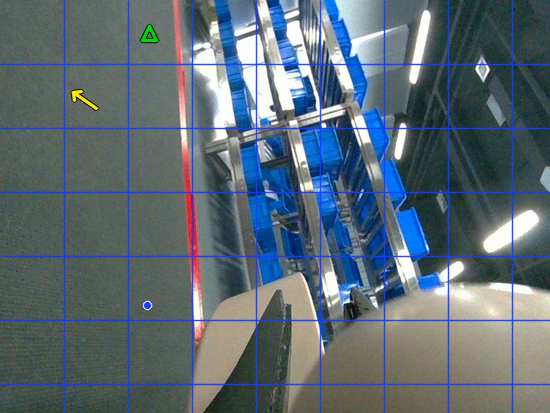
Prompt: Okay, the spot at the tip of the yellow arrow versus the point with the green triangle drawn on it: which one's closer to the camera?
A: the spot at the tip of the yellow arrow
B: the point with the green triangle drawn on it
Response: A

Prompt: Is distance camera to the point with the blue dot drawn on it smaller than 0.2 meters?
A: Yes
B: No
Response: B

